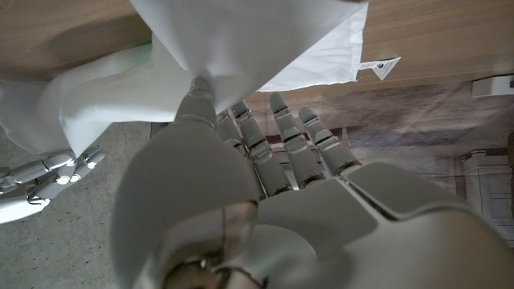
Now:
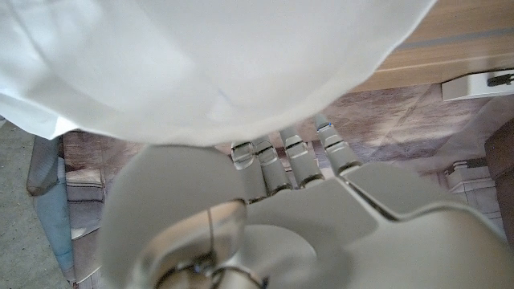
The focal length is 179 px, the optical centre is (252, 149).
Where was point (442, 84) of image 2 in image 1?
[473, 82]
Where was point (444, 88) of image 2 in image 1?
[474, 86]
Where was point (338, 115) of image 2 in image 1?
[371, 107]
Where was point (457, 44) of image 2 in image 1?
[452, 68]
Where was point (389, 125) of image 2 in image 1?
[415, 117]
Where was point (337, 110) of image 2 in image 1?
[371, 102]
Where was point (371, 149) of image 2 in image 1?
[396, 136]
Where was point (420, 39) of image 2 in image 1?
[417, 69]
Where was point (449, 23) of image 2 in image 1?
[431, 64]
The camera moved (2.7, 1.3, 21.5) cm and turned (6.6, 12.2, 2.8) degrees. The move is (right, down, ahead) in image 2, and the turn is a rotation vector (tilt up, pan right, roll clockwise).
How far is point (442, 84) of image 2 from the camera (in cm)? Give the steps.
Match in image 1: (473, 82)
Lens distortion: small, but non-square pixels can throw off triangulation
Depth: about 47.3 cm
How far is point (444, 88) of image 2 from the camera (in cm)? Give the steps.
Match in image 1: (474, 86)
Lens distortion: small, but non-square pixels can throw off triangulation
Depth: about 46.7 cm
